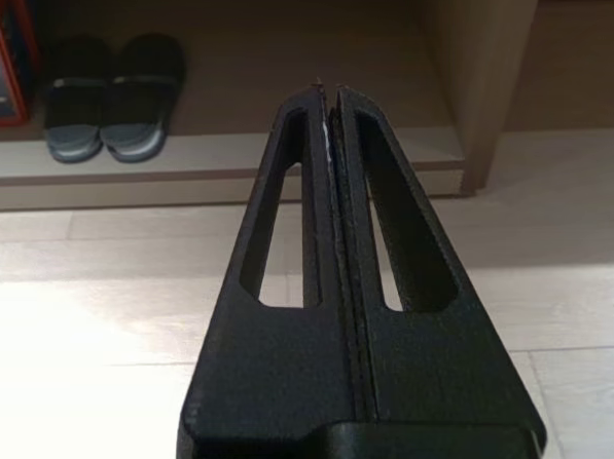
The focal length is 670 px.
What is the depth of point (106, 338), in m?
0.828
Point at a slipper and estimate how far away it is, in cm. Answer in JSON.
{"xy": [150, 61], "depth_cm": 106.3}
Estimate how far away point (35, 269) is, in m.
0.905
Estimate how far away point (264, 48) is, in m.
1.135
